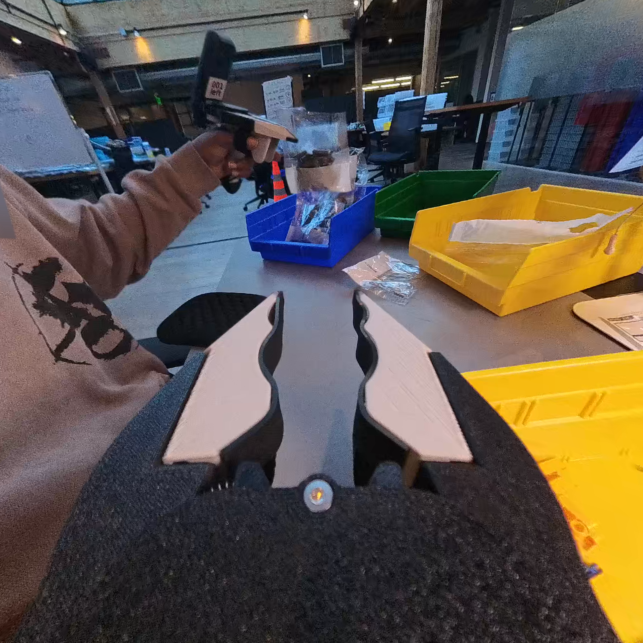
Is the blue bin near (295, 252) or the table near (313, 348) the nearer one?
The table
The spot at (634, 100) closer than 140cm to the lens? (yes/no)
No
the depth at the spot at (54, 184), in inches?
105.6in
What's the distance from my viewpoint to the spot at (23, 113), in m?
2.139m
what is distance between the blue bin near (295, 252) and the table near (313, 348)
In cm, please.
27.4cm
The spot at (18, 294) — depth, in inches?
8.9in
